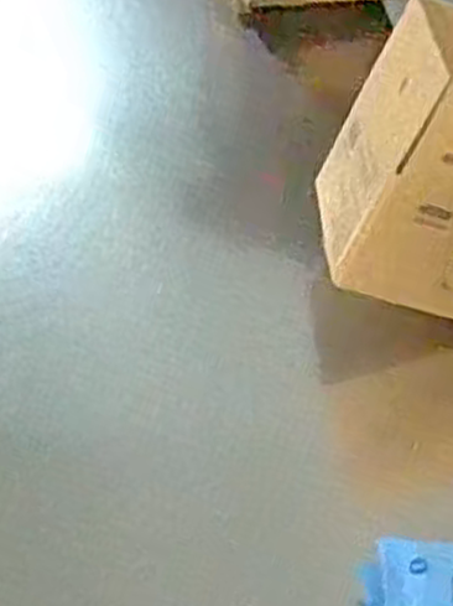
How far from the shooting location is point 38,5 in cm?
217.8

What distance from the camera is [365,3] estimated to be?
1.407 metres

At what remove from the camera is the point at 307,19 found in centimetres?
141.3

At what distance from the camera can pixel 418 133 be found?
72.9 cm

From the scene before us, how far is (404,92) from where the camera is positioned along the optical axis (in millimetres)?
785

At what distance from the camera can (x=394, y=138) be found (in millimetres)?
775

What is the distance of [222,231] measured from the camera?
4.838 ft

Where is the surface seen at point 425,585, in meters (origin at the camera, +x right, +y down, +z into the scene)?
(0.127, 0.179, 0.560)

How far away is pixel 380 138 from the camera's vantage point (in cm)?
81.0

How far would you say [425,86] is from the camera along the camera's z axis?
2.450ft
